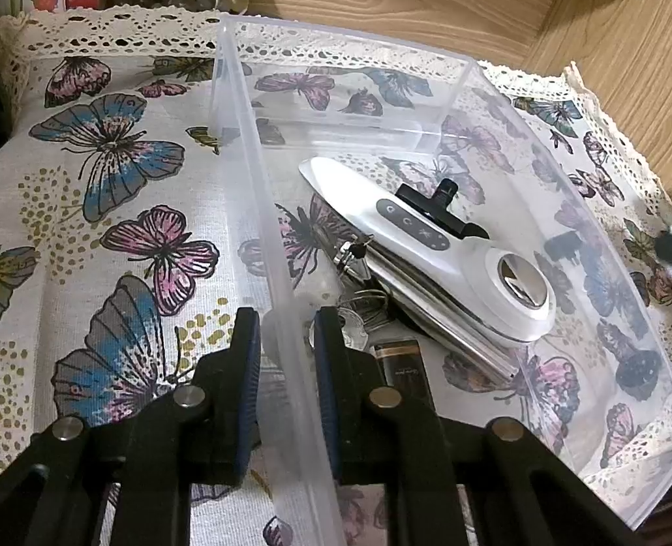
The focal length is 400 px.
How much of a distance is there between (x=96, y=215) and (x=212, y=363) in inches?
4.69

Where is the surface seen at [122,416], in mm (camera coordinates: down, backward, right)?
(55, -125, -75)

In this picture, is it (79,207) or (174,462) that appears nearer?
(174,462)

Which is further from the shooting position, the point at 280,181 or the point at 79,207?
the point at 280,181

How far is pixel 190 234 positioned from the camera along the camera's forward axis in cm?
17.6

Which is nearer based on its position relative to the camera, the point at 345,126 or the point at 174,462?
the point at 174,462

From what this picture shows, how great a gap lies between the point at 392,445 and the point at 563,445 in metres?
0.160

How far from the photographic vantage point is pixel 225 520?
0.386 feet

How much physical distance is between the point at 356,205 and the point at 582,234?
0.377 feet

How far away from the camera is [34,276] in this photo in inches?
5.44

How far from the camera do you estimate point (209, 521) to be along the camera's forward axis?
116 mm

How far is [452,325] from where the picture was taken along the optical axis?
174 mm

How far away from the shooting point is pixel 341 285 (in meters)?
0.187

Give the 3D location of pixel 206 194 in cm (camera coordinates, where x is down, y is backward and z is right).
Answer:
(-3.9, -19.2, -6.5)

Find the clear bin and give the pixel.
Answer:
(635, 503)

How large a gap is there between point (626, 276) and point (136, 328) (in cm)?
21.2

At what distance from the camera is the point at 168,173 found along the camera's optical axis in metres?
0.190

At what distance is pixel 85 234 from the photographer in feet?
0.517
